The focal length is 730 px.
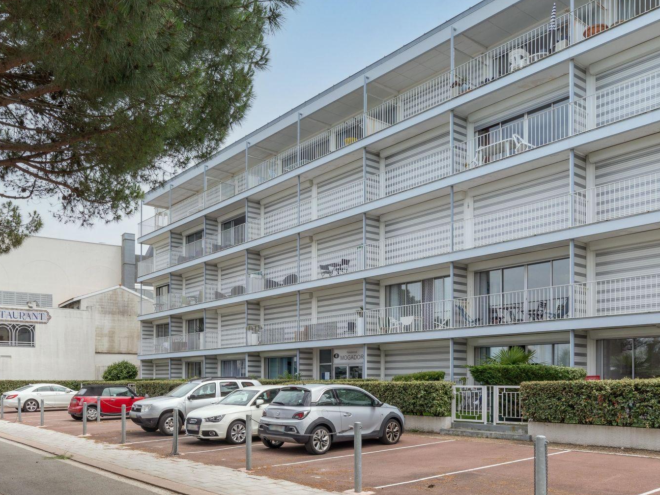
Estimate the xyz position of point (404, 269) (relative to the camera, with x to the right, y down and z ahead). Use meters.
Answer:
(2.59, 0.77, 26.18)

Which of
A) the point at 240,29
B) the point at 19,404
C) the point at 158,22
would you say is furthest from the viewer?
the point at 19,404

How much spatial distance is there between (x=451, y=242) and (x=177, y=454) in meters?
12.3

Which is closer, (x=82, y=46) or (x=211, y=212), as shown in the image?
(x=82, y=46)

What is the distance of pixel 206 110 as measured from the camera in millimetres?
11053

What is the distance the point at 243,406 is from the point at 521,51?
13.8 m

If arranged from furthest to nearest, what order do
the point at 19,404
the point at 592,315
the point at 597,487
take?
the point at 19,404, the point at 592,315, the point at 597,487

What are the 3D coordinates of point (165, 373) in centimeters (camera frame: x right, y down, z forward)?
(-1001, 763, 4405)

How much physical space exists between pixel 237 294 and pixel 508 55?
58.9 feet

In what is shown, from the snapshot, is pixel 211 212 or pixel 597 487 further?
pixel 211 212

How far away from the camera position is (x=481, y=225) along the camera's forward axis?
24610 millimetres

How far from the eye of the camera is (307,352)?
3214cm

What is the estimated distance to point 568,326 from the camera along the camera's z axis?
20.4m

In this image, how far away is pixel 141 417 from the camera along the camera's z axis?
20.1 meters

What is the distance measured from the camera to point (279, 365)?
3431 cm

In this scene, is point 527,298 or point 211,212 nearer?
point 527,298

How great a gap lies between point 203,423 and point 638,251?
1253 centimetres

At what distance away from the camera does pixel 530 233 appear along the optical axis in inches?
899

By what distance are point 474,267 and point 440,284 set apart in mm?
1904

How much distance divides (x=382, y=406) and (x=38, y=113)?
987 cm

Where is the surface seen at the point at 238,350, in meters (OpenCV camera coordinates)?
(-4.37, 4.88, 34.78)

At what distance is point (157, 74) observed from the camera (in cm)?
866

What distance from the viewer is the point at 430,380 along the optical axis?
22.1 metres
